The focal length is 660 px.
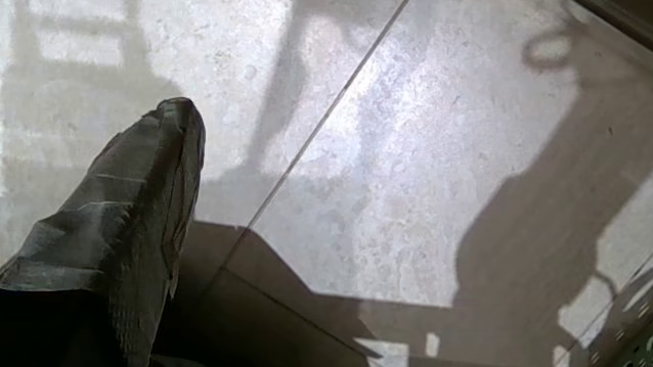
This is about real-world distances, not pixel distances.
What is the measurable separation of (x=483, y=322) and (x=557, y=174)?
17.2 cm

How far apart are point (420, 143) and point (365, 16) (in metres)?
0.13

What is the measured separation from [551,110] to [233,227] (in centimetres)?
32.9

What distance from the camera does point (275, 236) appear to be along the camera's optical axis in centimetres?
66.7

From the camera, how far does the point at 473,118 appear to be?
0.60 meters

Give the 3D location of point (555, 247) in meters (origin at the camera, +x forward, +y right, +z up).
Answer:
(0.633, 0.225, -0.064)

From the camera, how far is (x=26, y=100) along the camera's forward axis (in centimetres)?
65.5

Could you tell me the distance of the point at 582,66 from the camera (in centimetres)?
57.6

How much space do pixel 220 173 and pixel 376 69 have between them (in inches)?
7.23

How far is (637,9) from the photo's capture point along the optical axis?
272 mm

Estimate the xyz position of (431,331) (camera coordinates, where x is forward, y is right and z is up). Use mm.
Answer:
(679, 109, -152)

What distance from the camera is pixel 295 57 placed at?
0.61 meters

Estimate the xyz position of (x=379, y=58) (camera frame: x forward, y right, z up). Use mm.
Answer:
(600, 49, 116)

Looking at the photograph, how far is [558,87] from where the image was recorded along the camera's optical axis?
0.59 m

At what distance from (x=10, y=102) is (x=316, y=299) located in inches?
13.89

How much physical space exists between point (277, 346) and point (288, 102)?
0.849ft

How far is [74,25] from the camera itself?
626mm

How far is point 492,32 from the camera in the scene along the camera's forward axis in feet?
1.90
